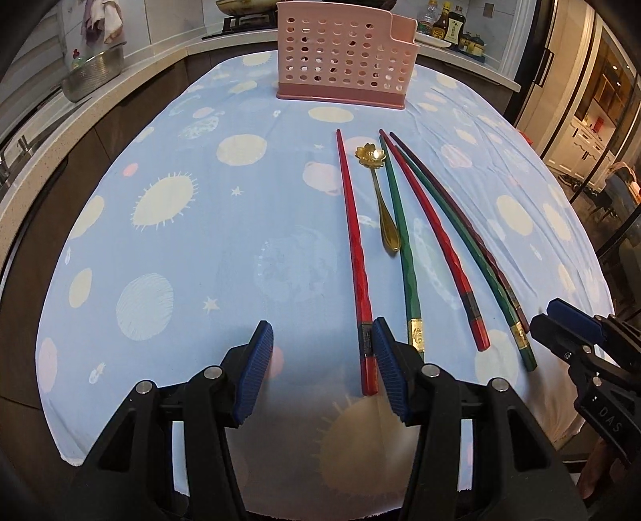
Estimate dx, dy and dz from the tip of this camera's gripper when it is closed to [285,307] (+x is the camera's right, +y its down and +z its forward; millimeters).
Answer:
(-20, -9, 4)

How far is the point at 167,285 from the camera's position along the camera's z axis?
13.4 centimetres

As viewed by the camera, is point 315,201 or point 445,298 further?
point 315,201

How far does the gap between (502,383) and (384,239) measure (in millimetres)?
116

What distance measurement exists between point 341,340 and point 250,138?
8.22 inches

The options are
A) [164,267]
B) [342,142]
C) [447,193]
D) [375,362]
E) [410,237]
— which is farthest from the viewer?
[342,142]

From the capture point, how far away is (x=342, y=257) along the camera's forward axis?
15.4 centimetres

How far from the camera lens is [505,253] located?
16.6 cm

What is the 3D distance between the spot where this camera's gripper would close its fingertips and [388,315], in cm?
3.9

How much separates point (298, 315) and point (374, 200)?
0.348ft

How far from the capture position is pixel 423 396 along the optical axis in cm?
6.6

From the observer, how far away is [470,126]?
0.30 metres

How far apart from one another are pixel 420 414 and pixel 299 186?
0.17m

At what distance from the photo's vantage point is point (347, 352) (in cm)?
12.3

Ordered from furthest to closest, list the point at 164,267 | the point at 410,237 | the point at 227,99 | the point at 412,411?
the point at 227,99 → the point at 410,237 → the point at 164,267 → the point at 412,411

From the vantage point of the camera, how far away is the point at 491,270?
0.504 feet

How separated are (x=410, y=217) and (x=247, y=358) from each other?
14.9 cm

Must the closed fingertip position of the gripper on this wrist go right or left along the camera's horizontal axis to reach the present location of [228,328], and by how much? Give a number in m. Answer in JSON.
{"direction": "left", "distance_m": 0.050}

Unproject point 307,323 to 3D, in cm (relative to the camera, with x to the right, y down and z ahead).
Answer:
(-0.7, 3.4, 13.0)

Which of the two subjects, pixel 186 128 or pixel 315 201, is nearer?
pixel 315 201

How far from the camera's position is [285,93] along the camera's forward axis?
0.28m

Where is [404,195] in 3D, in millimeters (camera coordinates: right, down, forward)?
(68, -52, 189)

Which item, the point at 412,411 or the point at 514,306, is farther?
the point at 514,306

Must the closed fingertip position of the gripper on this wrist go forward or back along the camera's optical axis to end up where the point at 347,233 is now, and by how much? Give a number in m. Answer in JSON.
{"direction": "forward", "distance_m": 0.033}

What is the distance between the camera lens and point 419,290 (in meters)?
0.14

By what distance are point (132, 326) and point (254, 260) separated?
93mm

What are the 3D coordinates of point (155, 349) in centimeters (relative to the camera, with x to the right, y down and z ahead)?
(-9.6, 5.2, 11.2)
